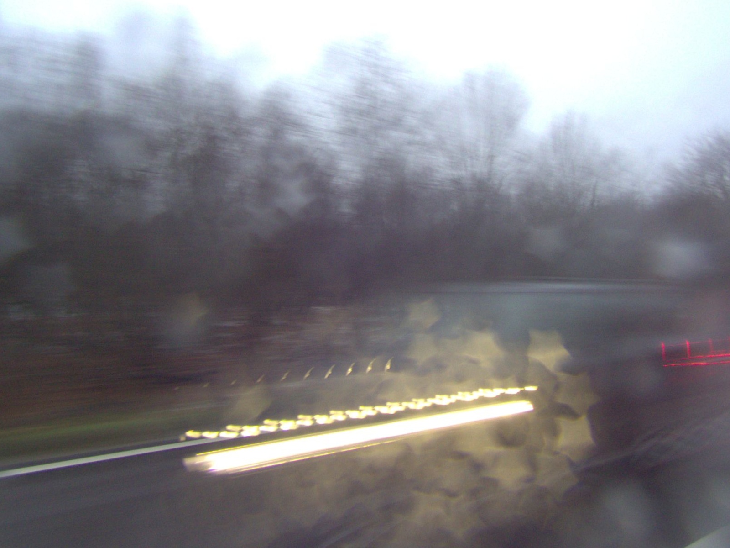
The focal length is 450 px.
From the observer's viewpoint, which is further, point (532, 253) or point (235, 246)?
point (532, 253)

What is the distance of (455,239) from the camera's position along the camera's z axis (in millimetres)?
20536

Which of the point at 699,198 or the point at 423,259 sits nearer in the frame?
the point at 423,259

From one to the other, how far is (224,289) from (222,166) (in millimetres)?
2601

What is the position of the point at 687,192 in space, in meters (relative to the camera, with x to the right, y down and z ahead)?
(20.25, -4.95, 28.22)

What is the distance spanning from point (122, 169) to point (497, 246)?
15852 millimetres

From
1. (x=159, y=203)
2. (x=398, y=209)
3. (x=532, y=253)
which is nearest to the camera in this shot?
(x=159, y=203)

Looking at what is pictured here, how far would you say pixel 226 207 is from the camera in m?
9.97

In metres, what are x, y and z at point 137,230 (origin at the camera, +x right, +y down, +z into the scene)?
(-4.27, -0.78, 8.44)

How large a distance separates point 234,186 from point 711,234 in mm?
30813

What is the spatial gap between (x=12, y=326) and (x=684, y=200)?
108 ft

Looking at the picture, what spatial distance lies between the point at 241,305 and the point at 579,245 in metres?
13.5

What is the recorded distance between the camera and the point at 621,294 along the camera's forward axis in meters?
4.19

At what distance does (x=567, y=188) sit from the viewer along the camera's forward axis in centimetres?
1945

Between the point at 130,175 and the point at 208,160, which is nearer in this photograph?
the point at 130,175

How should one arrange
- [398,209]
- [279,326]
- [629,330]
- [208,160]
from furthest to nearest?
1. [398,209]
2. [279,326]
3. [208,160]
4. [629,330]

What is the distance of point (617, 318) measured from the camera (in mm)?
4523

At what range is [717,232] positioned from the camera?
94.4ft

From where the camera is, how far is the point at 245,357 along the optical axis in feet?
52.2

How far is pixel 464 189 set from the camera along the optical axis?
59.8 ft

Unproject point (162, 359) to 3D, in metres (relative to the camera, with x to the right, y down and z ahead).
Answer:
(-5.30, 2.14, 11.76)

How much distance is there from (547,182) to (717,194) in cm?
1660

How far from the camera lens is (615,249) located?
1688cm
